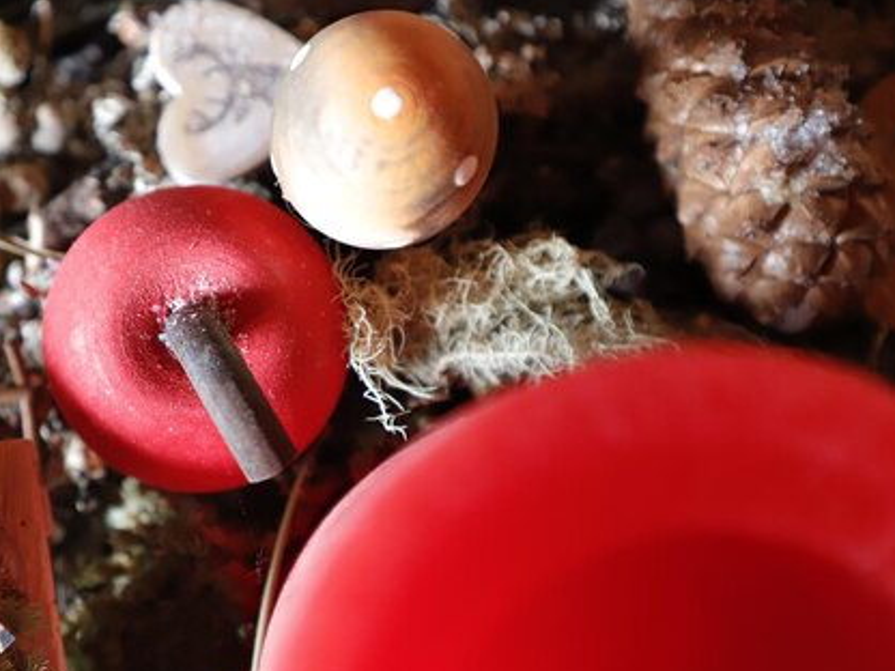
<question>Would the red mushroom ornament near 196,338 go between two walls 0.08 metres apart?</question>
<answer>yes</answer>
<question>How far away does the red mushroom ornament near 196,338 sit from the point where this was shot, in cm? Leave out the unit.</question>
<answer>30.1</answer>
